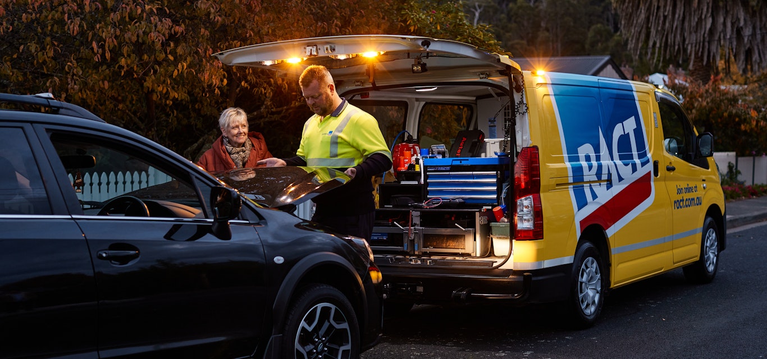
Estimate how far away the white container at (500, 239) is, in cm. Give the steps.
Edge pixels: (500, 222), (500, 256)
Actual size ~ 25.1 cm
Size in the image = 256 - 222 = 34 px
Focal length ~ 890 px
Depth = focal length * actual size / size in the image = 890 * 25.1 / 34 = 657.0 cm
